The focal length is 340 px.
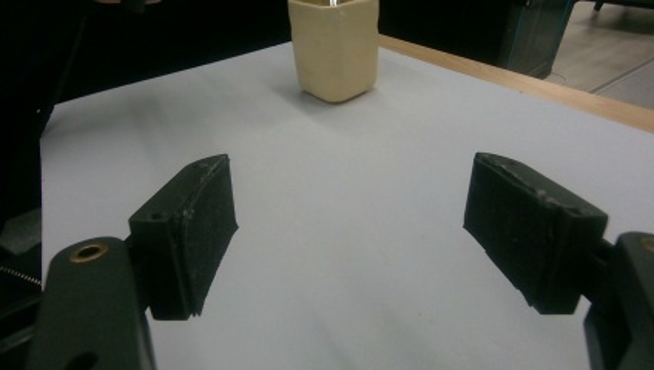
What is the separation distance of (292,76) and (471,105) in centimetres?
25.4

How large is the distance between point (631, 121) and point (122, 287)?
19.66 inches

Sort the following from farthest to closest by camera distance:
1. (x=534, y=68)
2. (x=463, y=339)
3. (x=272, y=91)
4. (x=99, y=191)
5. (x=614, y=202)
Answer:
1. (x=534, y=68)
2. (x=272, y=91)
3. (x=99, y=191)
4. (x=614, y=202)
5. (x=463, y=339)

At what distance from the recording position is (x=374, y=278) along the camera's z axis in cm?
21.2

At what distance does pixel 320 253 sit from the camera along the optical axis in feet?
0.761

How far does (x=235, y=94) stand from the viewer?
45.9cm

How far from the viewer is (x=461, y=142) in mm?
325

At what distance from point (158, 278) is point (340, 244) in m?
0.172

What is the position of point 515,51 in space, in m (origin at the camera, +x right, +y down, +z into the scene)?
(0.850, -0.598, 1.494)

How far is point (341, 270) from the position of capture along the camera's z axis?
0.717 ft

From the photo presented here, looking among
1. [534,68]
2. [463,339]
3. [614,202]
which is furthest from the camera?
[534,68]

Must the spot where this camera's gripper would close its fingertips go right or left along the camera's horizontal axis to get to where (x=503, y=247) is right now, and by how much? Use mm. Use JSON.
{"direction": "right", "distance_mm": 39}

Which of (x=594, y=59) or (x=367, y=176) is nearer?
(x=367, y=176)

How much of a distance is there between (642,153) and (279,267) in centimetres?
32.3

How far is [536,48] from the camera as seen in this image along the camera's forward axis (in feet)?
5.498

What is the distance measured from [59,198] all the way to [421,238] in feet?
1.057

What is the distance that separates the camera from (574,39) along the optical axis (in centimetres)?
255.3

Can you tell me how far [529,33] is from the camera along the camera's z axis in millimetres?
1521

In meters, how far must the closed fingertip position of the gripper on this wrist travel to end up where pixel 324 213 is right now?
0.152

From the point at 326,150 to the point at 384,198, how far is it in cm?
9.1

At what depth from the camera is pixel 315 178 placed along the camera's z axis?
0.983ft

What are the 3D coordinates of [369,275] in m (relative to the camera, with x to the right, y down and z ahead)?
(0.027, 0.058, 0.214)

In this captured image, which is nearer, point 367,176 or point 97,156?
point 367,176

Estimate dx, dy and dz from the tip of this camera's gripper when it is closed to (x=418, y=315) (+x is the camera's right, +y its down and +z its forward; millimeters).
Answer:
(44, 68, 78)

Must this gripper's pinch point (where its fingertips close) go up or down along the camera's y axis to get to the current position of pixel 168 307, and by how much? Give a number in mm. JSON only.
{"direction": "down", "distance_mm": 21}

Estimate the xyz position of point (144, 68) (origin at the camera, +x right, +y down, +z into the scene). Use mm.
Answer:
(-307, -196, 562)

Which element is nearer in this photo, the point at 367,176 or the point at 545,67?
the point at 367,176
